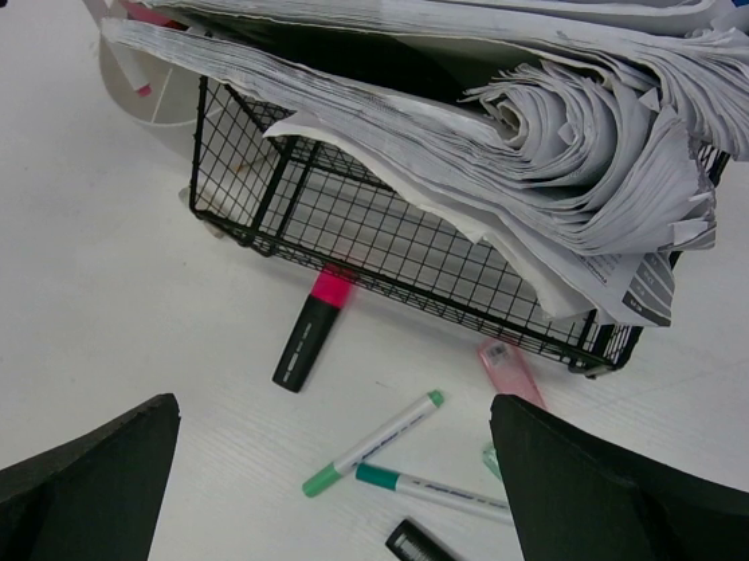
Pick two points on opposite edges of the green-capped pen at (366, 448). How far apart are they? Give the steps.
Physical size ≈ 12.4 cm
Edges: (305, 493), (442, 393)
Size in pixels = √((442 − 305)² + (493 − 393)²) = 170 px
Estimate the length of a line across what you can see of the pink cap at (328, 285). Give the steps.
Physical size ≈ 2.5 cm
Edges: (317, 280), (347, 295)
Size in pixels = √((347 − 317)² + (295 − 280)²) = 34 px
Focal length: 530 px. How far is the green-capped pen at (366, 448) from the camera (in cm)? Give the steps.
Distance = focal length × physical size ÷ size in pixels = 530 × 12.4 ÷ 170 = 38.7 cm
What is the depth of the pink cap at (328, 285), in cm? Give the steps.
Distance = focal length × physical size ÷ size in pixels = 530 × 2.5 ÷ 34 = 39.0 cm
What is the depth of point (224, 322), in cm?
43.3
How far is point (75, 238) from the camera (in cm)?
48.9
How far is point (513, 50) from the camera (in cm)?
12.2
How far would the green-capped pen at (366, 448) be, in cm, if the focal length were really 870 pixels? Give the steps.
Distance = focal length × physical size ÷ size in pixels = 870 × 12.4 ÷ 170 = 63.5 cm
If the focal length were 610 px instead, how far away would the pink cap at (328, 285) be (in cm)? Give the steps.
Distance = focal length × physical size ÷ size in pixels = 610 × 2.5 ÷ 34 = 44.9 cm
